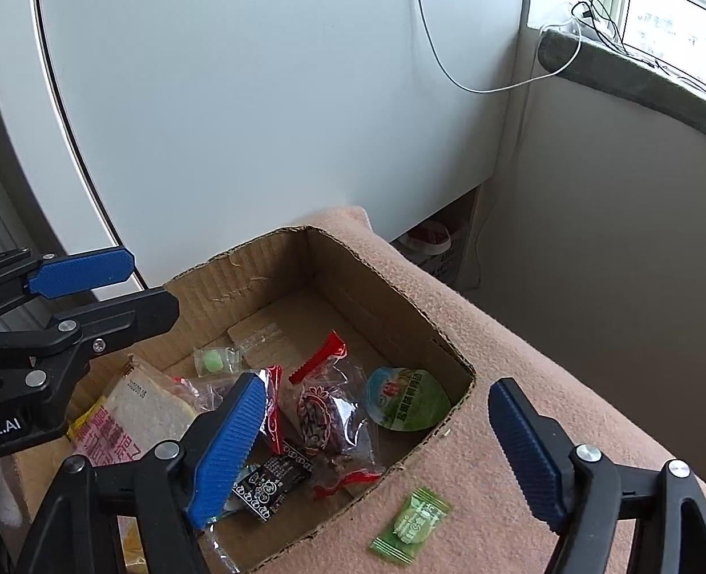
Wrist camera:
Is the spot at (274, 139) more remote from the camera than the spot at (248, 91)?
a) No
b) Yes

b

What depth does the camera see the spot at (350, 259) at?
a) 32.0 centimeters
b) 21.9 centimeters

b

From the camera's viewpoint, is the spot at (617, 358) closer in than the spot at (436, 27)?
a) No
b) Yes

a

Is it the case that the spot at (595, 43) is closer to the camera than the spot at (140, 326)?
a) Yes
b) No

b

